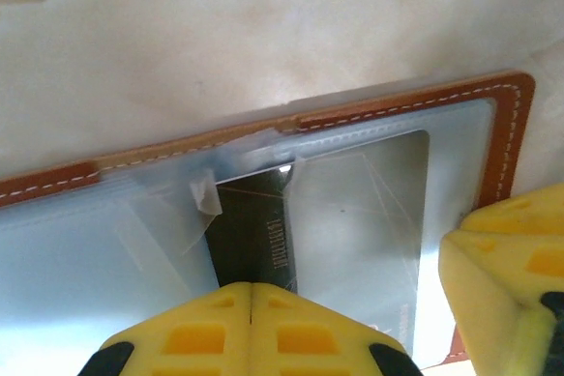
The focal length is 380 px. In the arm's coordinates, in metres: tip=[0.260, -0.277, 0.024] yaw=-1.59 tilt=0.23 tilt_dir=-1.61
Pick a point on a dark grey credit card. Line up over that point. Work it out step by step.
Dark grey credit card: at (249, 237)
Going straight down, the gripper lands at: (245, 282)
Error right in the image ≈ 0.001 m
Error up in the image ≈ 0.017 m
Image right, in the arm's axes = (cos(yaw), sin(yaw)) = (cos(-1.59), sin(-1.59)) = (-0.019, -1.000)
Image up, in the arm's axes = (-sin(yaw), cos(yaw)) = (1.000, -0.019)
Move = error right × image right + error up × image up = 0.001 × (-0.019, -1.000) + 0.017 × (1.000, -0.019) = (0.017, -0.001) m
Goal = tip + move = (0.260, -0.277) + (0.017, -0.001) = (0.277, -0.278) m
Length of the move = √(0.017² + (-0.001)²) = 0.017 m
Lined up before moving (within 0.02 m)? 0.017 < 0.02, so yes
